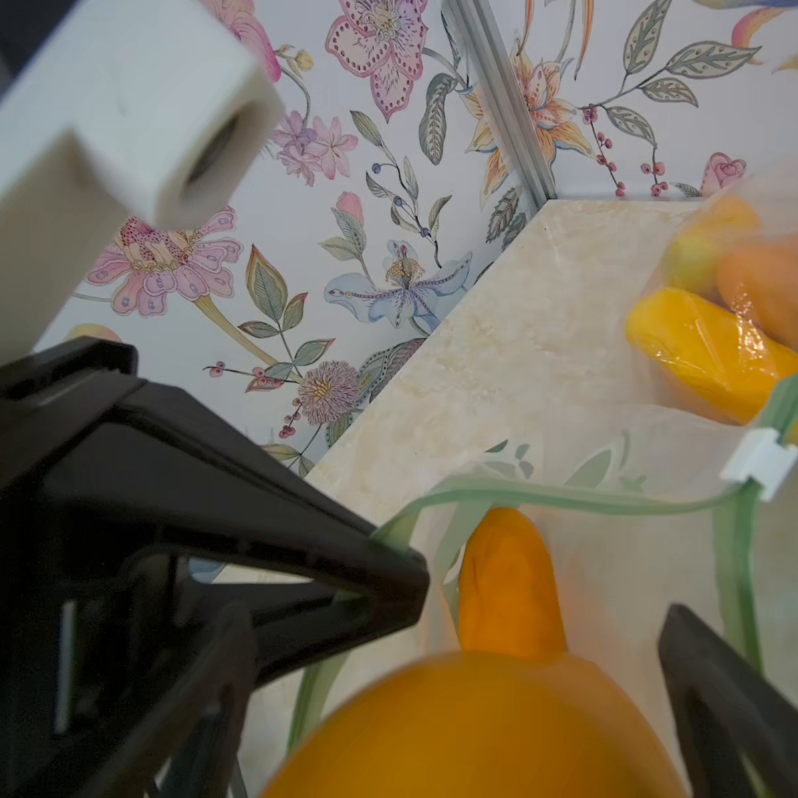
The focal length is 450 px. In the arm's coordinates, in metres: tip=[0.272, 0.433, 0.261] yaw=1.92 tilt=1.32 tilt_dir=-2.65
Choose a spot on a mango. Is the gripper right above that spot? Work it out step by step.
Mango: pixel (705, 344)
Spot straight below the gripper: below the picture
Offset right in the picture ≈ 0.096 m
Offset up in the picture ≈ 0.174 m
Picture right, in the arm's axes = (cos(yaw), sin(yaw)) = (cos(1.92), sin(1.92)) = (-0.342, 0.940)
Picture up, in the arm's axes = (-sin(yaw), cos(yaw)) = (-0.940, -0.342)
Move = offset right × picture right + offset up × picture up = 0.096 × (-0.342, 0.940) + 0.174 × (-0.940, -0.342) = (-0.196, 0.031) m
Goal = tip + move = (0.272, 0.433) + (-0.196, 0.031) = (0.076, 0.464) m
Distance to move = √((-0.196)² + 0.031²) = 0.198 m
Lined up (within 0.02 m)? 0.198 ≥ 0.02, so no
